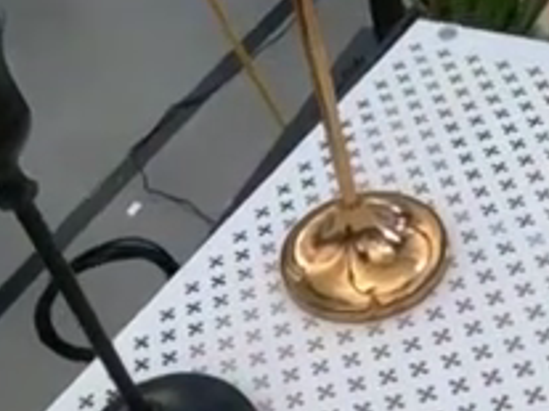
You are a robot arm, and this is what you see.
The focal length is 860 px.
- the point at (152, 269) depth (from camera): 179 cm
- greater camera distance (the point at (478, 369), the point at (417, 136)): the point at (417, 136)
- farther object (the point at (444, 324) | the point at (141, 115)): the point at (141, 115)
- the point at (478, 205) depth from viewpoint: 35 cm
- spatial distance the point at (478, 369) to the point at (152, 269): 154 cm
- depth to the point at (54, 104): 247 cm
